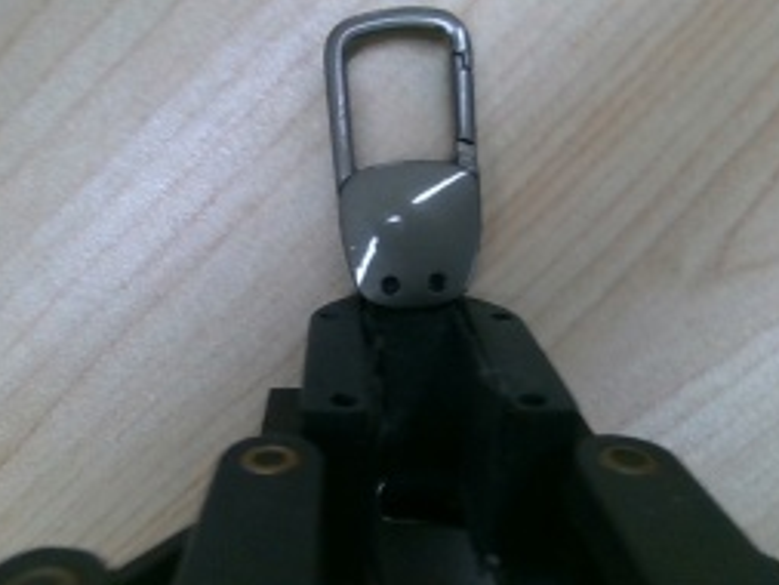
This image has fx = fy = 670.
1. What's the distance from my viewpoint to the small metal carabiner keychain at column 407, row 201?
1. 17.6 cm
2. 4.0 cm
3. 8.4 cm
3
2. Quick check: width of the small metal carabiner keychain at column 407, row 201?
2.1 cm
